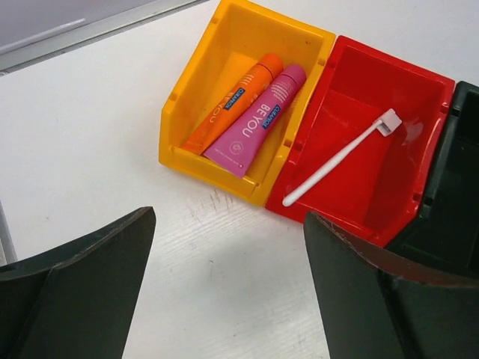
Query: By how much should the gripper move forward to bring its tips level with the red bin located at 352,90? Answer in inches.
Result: ~8.5 inches
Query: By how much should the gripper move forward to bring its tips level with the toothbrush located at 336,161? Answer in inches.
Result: ~5.0 inches
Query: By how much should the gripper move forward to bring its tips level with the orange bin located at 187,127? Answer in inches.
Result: ~6.6 inches
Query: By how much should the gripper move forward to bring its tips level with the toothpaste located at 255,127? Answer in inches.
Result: ~6.1 inches
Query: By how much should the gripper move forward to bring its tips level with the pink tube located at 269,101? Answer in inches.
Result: ~7.2 inches
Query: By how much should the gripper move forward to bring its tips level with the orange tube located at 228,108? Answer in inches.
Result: ~6.9 inches
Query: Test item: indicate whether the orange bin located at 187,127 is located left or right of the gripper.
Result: left
